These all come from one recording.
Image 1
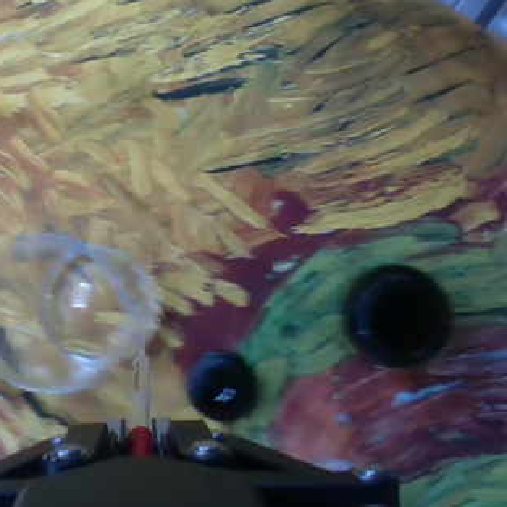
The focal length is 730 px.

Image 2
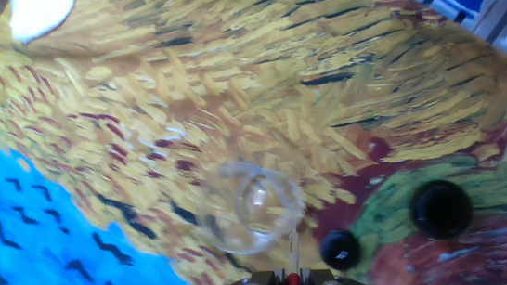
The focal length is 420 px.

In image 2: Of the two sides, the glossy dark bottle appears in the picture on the right.
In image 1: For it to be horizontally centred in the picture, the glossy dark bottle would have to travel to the left.
